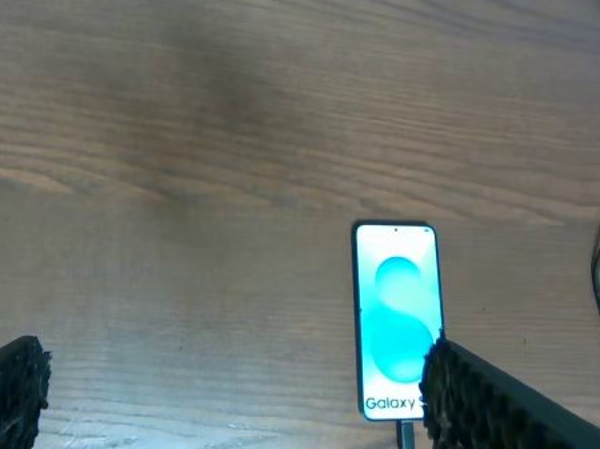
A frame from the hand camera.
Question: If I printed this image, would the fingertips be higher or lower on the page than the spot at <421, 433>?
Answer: The fingertips are higher in the image.

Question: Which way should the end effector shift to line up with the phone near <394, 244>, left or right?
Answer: Right, no doubt.

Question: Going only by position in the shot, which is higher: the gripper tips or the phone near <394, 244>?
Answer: The phone near <394, 244> is higher in the shot.

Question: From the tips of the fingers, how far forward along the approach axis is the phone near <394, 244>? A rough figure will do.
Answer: Looks like 25 cm.

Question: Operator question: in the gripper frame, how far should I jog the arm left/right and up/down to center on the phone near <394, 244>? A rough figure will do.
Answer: Shift 13 cm to the right and 12 cm down.

